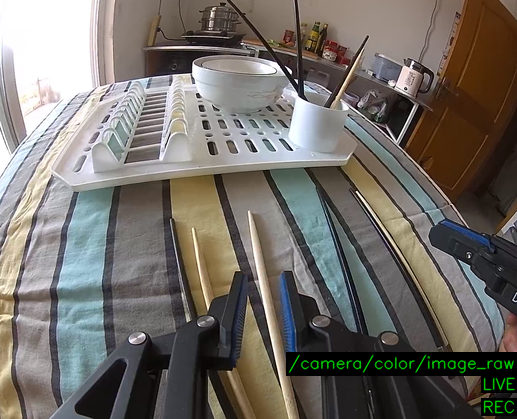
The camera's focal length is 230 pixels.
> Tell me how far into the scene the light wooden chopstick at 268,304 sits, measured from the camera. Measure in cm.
14.2 centimeters
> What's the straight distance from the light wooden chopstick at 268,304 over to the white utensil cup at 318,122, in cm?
20.3 centimeters
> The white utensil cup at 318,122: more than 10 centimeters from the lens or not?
Yes
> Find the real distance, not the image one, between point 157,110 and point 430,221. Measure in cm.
43.7 centimeters
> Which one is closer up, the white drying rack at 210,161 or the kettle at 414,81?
The white drying rack
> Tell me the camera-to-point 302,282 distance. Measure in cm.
15.9 centimeters
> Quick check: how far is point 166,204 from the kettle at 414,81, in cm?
143.9 centimeters
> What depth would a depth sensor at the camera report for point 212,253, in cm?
16.4 centimeters
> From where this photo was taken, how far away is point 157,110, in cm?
30.9 centimeters
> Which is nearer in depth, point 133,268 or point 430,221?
Point 133,268
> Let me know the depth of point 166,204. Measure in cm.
18.8 centimeters
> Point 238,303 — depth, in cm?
9.0 centimeters
